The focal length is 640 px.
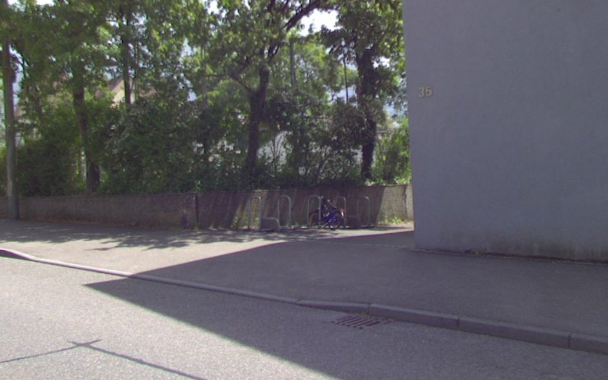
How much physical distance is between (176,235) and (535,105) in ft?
24.2

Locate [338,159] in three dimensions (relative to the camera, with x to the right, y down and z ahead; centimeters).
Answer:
(97, -84, 1848)

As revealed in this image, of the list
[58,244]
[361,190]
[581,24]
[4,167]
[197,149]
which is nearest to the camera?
[581,24]

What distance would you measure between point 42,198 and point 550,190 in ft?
47.3

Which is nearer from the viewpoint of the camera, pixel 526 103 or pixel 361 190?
pixel 526 103

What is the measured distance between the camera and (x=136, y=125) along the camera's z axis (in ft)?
51.1

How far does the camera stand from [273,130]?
17.2 m

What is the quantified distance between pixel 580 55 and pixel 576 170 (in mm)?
1555

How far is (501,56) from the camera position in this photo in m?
9.81

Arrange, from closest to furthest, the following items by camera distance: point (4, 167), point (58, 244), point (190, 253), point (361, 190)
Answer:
point (190, 253)
point (58, 244)
point (361, 190)
point (4, 167)

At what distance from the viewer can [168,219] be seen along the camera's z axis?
48.9 ft

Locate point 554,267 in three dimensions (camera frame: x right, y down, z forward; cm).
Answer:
(316, 94, 838)

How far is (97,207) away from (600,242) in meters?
12.2

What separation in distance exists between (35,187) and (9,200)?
980mm

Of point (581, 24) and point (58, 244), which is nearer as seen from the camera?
point (581, 24)

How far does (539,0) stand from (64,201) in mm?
13398

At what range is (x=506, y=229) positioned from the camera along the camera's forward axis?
986 cm

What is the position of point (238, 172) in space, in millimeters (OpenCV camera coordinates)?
(-1623, -441, 15898)

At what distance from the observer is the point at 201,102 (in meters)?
16.0

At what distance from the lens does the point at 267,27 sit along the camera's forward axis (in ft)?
54.8

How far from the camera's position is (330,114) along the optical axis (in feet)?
56.5

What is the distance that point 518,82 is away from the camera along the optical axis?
31.7 ft

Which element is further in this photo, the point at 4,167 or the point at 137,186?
the point at 4,167
